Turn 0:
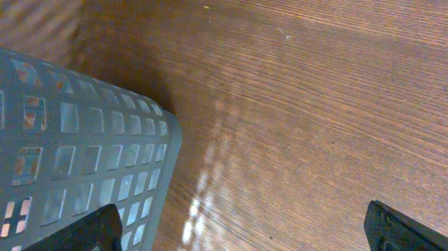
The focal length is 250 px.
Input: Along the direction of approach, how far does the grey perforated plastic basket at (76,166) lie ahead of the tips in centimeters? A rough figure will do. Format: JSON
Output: {"answer_cm": 9}
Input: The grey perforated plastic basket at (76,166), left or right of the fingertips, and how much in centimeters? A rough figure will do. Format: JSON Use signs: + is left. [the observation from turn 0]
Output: {"left_cm": 13}
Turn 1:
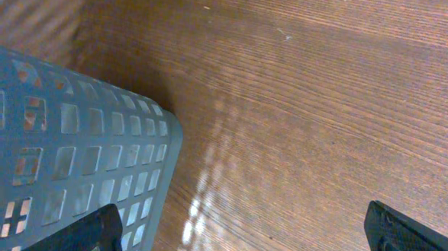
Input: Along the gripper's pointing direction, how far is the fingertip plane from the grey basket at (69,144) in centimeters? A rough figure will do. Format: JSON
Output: {"answer_cm": 9}
